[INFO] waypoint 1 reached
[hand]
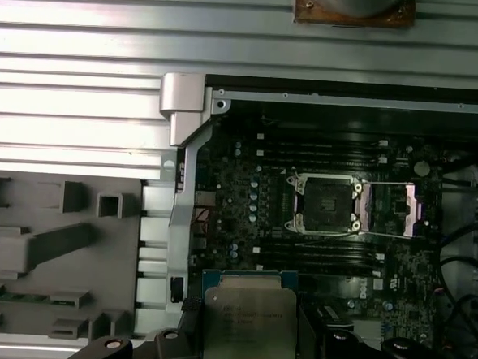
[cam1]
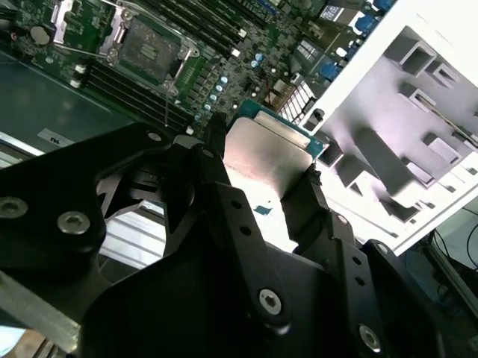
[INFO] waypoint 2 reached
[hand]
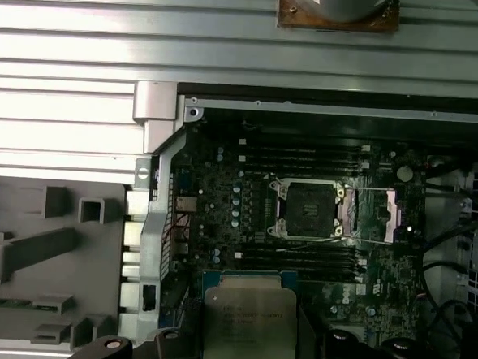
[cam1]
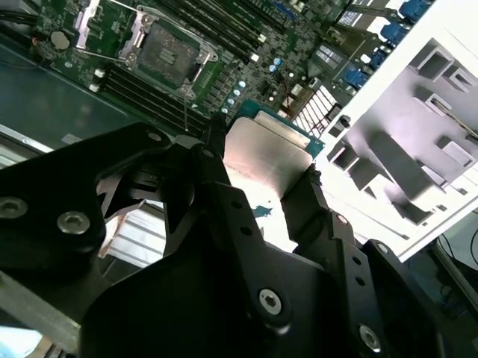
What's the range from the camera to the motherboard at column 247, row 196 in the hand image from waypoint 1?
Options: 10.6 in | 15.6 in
15.6 in
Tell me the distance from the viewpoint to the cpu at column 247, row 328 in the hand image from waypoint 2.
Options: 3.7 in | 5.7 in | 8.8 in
5.7 in
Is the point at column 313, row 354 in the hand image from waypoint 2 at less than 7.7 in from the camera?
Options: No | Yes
Yes
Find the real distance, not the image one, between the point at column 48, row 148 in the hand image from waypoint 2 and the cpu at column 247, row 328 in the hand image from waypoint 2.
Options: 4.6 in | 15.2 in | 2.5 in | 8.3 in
15.2 in
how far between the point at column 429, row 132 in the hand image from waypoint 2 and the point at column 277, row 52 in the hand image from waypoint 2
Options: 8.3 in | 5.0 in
8.3 in
